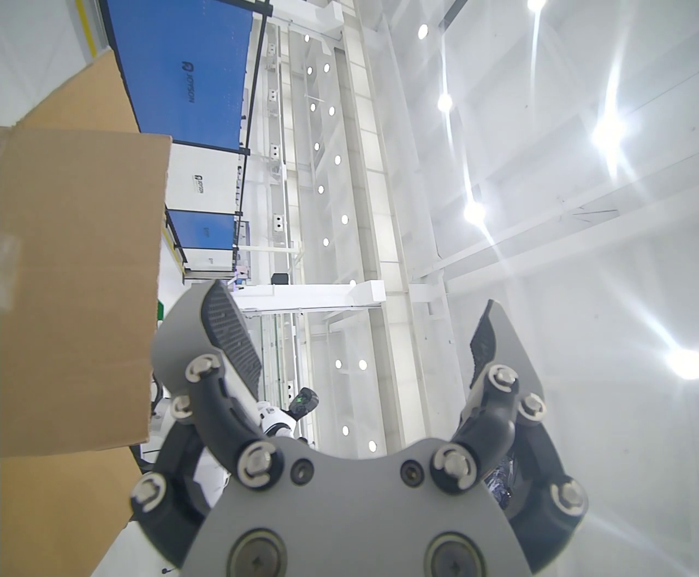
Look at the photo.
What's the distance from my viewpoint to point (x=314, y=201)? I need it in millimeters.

7651 mm.

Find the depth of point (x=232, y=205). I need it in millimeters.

3753 mm.

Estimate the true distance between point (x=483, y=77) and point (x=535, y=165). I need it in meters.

1.880 m.

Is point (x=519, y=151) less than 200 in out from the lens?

Yes.

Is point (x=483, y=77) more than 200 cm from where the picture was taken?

Yes.

